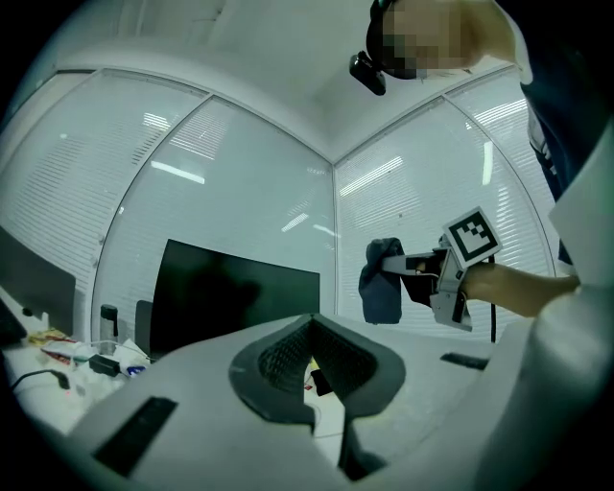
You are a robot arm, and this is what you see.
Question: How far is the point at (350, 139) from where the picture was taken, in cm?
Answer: That's 128.1 centimeters.

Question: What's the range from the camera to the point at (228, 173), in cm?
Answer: The depth is 70.0 centimeters.

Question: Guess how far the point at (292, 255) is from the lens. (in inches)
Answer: About 33.3 inches.

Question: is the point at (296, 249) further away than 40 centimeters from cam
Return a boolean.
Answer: True

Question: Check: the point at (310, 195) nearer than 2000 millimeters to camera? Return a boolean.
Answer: True

